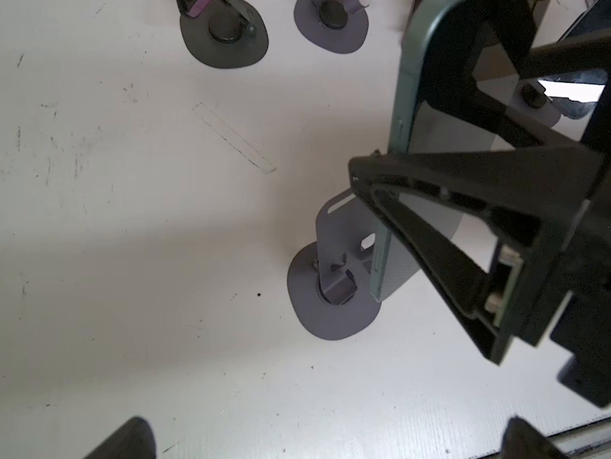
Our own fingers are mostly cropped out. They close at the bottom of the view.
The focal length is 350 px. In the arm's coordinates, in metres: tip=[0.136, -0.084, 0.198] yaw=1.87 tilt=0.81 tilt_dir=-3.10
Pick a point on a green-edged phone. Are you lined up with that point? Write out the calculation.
Green-edged phone: at (413, 103)
Spot straight below the gripper: (259, 389)
Offset right in the image ≈ 0.020 m
Offset up in the image ≈ 0.084 m
Image right, in the arm's axes = (cos(yaw), sin(yaw)) = (cos(1.87), sin(1.87)) = (-0.295, 0.956)
Image up, in the arm's axes = (-sin(yaw), cos(yaw)) = (-0.956, -0.295)
Move = offset right × image right + offset up × image up = 0.020 × (-0.295, 0.956) + 0.084 × (-0.956, -0.295) = (-0.086, -0.006) m
New position = tip + move = (0.136, -0.084) + (-0.086, -0.006) = (0.050, -0.090) m
Distance to move = √((-0.086)² + (-0.006)²) = 0.086 m
Lined up (within 0.02 m)? 0.086 ≥ 0.02, so no
